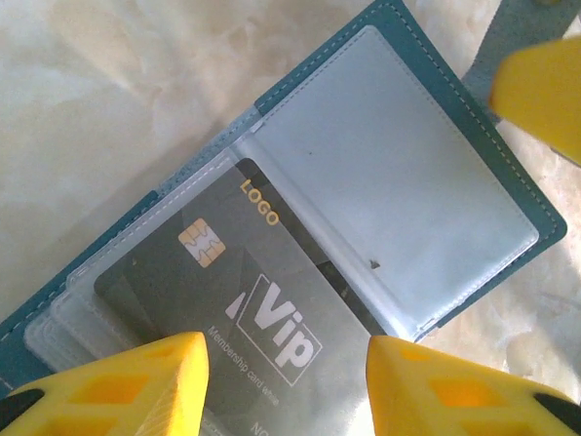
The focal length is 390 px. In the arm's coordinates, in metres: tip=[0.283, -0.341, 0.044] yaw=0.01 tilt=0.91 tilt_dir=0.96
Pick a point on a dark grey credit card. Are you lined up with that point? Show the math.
Dark grey credit card: pixel (222, 279)
Going straight down, the gripper lands at: (258, 349)
Error right in the image ≈ -0.011 m
Error up in the image ≈ 0.019 m
Image right, in the arm's axes = (cos(yaw), sin(yaw)) = (cos(0.01), sin(0.01)) = (1.000, 0.010)
Image up, in the arm's axes = (-sin(yaw), cos(yaw)) = (-0.010, 1.000)
Move = error right · image right + error up · image up = -0.011 · (1.000, 0.010) + 0.019 · (-0.010, 1.000) = (-0.011, 0.019) m
Goal = tip + move = (0.283, -0.341) + (-0.011, 0.019) = (0.272, -0.322) m
Distance to move = √((-0.011)² + 0.019²) = 0.022 m
Lined up (within 0.02 m)? 0.022 ≥ 0.02, so no
